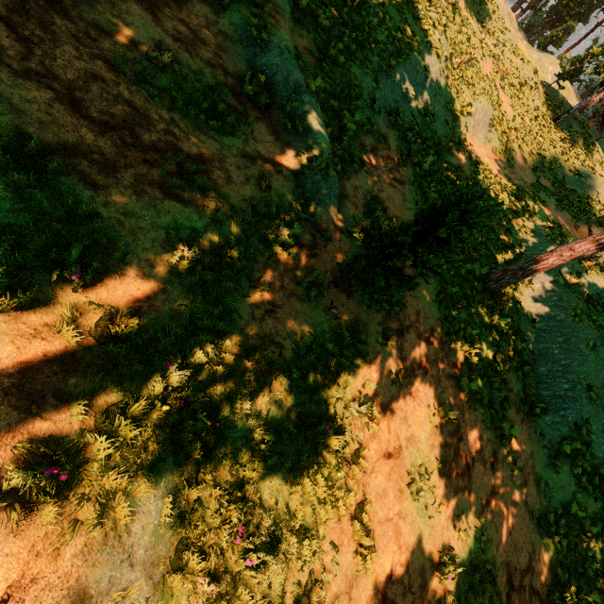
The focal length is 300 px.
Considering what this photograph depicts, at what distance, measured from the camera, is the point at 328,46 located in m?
9.77

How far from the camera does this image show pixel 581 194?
2220 centimetres

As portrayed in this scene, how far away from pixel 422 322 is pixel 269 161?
20.7 ft

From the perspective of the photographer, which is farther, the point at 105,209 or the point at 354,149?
the point at 354,149

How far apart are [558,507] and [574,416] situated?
3.24 metres

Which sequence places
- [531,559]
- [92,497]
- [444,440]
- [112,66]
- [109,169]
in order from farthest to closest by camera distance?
[531,559] → [444,440] → [112,66] → [109,169] → [92,497]

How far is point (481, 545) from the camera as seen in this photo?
25.1 feet

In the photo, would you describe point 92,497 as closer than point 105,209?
Yes

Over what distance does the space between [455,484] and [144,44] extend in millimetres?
11927

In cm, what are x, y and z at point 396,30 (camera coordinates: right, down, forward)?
(369, -1056, 1175)

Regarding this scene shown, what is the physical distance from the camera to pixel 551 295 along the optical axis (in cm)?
1287

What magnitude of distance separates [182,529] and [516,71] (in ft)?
110

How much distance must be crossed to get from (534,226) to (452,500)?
14.0m

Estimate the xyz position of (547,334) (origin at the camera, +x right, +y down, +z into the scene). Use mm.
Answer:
(9991, 1323, 12273)

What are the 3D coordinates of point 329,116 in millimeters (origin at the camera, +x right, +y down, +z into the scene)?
(817, -5445, 8867)

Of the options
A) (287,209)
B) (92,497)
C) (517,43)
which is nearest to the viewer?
(92,497)

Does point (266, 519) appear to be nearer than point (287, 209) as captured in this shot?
Yes

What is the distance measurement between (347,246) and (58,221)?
6.15 m

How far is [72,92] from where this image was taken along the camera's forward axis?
442 centimetres

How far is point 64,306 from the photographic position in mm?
3594

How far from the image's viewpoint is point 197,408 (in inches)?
169

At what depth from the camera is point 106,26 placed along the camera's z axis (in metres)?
5.11

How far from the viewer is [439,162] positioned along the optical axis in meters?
12.7
